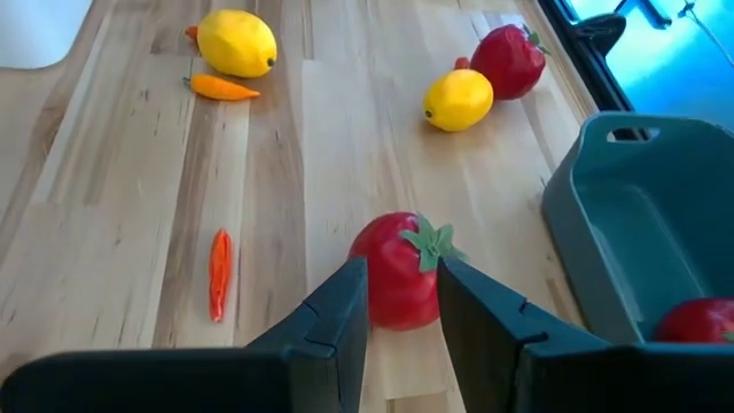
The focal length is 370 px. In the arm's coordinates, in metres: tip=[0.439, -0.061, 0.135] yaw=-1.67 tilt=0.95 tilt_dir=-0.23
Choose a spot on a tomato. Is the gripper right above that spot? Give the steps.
Tomato: pixel (398, 241)
Where the gripper would land: (349, 362)
Error right in the image ≈ 0.016 m
Error up in the image ≈ 0.051 m
Image right, in the arm's axes = (cos(yaw), sin(yaw)) = (cos(-1.67), sin(-1.67)) = (-0.099, -0.995)
Image up, in the arm's axes = (-sin(yaw), cos(yaw)) = (0.995, -0.099)
Move = error right × image right + error up × image up = 0.016 × (-0.099, -0.995) + 0.051 × (0.995, -0.099) = (0.049, -0.021) m
Goal = tip + move = (0.439, -0.061) + (0.049, -0.021) = (0.488, -0.082) m
Distance to move = √(0.049² + (-0.021)²) = 0.053 m
Lined up (within 0.02 m)? 0.053 ≥ 0.02, so no
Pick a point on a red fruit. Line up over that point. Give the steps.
Red fruit: pixel (508, 59)
Where the gripper would land: (349, 362)
Error right in the image ≈ 0.123 m
Error up in the image ≈ 0.244 m
Image right, in the arm's axes = (cos(yaw), sin(yaw)) = (cos(-1.67), sin(-1.67)) = (-0.099, -0.995)
Image up, in the arm's axes = (-sin(yaw), cos(yaw)) = (0.995, -0.099)
Move = error right × image right + error up × image up = 0.123 × (-0.099, -0.995) + 0.244 × (0.995, -0.099) = (0.231, -0.147) m
Goal = tip + move = (0.439, -0.061) + (0.231, -0.147) = (0.670, -0.208) m
Distance to move = √(0.231² + (-0.147)²) = 0.274 m
Lined up before moving (within 0.02 m)? 0.274 ≥ 0.02, so no
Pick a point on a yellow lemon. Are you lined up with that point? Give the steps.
Yellow lemon: pixel (460, 95)
Where the gripper would land: (349, 362)
Error right in the image ≈ 0.078 m
Error up in the image ≈ 0.201 m
Image right, in the arm's axes = (cos(yaw), sin(yaw)) = (cos(-1.67), sin(-1.67)) = (-0.099, -0.995)
Image up, in the arm's axes = (-sin(yaw), cos(yaw)) = (0.995, -0.099)
Move = error right × image right + error up × image up = 0.078 × (-0.099, -0.995) + 0.201 × (0.995, -0.099) = (0.192, -0.098) m
Goal = tip + move = (0.439, -0.061) + (0.192, -0.098) = (0.631, -0.159) m
Distance to move = √(0.192² + (-0.098)²) = 0.216 m
Lined up (within 0.02 m)? 0.216 ≥ 0.02, so no
